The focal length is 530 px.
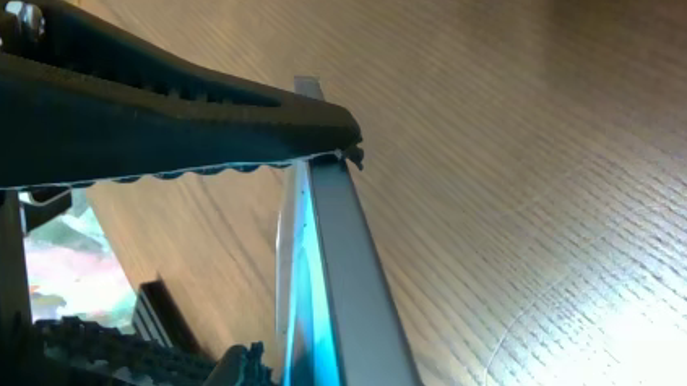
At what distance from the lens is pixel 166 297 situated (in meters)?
0.515

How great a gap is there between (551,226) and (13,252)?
0.199m

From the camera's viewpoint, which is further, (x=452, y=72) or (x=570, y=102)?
(x=452, y=72)

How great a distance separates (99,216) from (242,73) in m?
0.370

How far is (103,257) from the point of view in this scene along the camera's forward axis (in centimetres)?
94.8

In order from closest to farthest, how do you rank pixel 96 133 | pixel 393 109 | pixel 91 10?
pixel 96 133
pixel 393 109
pixel 91 10

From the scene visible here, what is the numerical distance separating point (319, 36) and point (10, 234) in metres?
0.238

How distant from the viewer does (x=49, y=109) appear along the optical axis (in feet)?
0.210

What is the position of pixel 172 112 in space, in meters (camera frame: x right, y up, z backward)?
(-0.025, 0.012, -0.076)

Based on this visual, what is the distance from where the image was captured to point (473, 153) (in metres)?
0.253

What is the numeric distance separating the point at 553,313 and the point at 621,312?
2.7 cm

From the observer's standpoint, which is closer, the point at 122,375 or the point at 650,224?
the point at 122,375

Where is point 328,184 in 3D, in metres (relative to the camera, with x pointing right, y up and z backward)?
(-0.003, 0.002, -0.088)

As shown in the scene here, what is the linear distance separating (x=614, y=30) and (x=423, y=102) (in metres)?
0.090

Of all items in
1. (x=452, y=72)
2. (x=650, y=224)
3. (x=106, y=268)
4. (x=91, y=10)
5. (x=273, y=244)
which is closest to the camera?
(x=650, y=224)

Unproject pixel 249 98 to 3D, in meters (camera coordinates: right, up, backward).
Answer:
(-0.018, 0.018, -0.097)

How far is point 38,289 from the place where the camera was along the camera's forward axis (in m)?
0.901

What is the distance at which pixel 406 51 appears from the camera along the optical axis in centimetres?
27.6

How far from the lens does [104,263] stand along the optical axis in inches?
37.71

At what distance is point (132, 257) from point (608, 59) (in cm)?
51.3

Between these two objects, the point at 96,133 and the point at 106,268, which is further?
the point at 106,268

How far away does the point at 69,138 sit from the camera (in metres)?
0.067

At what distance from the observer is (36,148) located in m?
0.065
